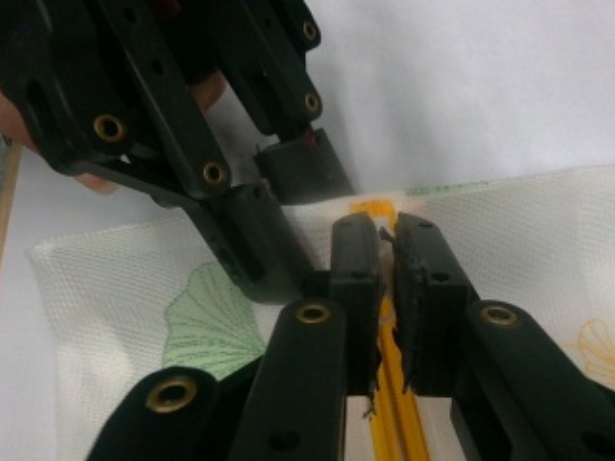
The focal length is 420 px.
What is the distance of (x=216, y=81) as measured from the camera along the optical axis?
0.140m

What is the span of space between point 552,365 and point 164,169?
0.084 metres

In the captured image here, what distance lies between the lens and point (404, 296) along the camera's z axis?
0.265 ft

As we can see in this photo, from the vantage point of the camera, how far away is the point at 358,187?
0.155 meters

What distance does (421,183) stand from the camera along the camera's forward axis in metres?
0.155

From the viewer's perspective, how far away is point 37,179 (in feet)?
0.525

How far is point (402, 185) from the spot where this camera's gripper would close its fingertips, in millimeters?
53

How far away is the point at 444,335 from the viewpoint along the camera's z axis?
71 millimetres

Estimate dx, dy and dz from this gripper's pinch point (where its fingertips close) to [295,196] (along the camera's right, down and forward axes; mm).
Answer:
(-21, -17, 18)

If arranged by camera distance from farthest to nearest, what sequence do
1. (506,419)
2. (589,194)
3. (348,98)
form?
(348,98)
(589,194)
(506,419)

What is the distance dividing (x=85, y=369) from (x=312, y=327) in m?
0.097

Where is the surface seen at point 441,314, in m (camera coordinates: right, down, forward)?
(0.023, 0.014, 0.070)

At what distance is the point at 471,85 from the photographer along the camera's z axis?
0.175 metres

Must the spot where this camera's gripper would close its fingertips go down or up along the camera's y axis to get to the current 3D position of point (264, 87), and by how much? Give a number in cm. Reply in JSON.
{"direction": "up", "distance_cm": 5.0}

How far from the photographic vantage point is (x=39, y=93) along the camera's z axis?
89 mm

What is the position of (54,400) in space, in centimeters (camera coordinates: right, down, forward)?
(-7.3, 4.9, 12.6)

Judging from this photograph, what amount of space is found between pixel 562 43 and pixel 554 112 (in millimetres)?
44

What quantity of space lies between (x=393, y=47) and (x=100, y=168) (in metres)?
0.146

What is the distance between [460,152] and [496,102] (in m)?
0.032

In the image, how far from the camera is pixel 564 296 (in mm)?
132

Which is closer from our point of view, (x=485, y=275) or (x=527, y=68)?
(x=485, y=275)

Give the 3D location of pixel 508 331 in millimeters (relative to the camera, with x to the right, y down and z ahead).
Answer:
(30, 15, 61)

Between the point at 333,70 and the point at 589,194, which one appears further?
the point at 333,70

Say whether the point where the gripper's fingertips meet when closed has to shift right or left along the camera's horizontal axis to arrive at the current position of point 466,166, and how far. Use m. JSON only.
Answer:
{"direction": "right", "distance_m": 0.044}

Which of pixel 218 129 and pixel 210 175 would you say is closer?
pixel 210 175

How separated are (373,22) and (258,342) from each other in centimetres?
15.9

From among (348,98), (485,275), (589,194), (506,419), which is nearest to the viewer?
(506,419)
